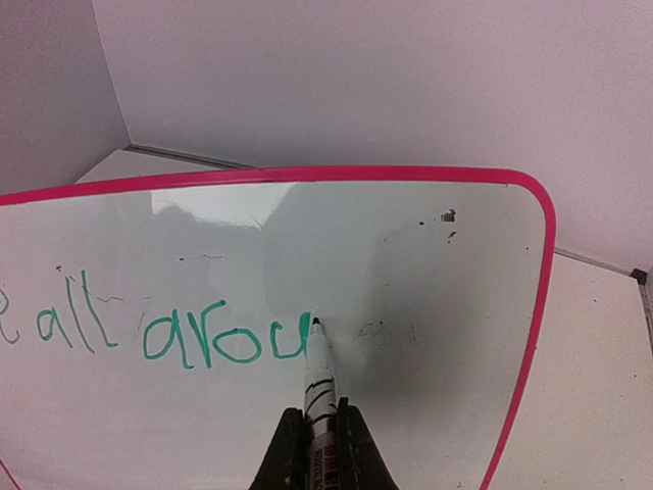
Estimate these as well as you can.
The white marker at (319,376) — depth? (in cm) Return JSON.
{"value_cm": 11.0}

Straight-line distance, pixel (86,313) to the white marker at (319,376)? (in cm) Return JSON.
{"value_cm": 12.1}

How much distance lies between pixel (421,101) and pixel (171,166), point to point? (in cm) Return JSON.
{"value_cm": 50.1}

depth from camera for pixel (86,313)
(in cm) Return JSON.
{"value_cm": 14.6}

Is it the case that pixel (421,101) is closer to the camera than pixel (319,161)? Return JSON.
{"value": true}

Report the depth value at pixel (491,229). (in cm) Return JSON.
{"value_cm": 12.5}

What's the distance from my viewpoint to pixel (171,166)? (in cm) Return JSON.
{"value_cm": 67.2}

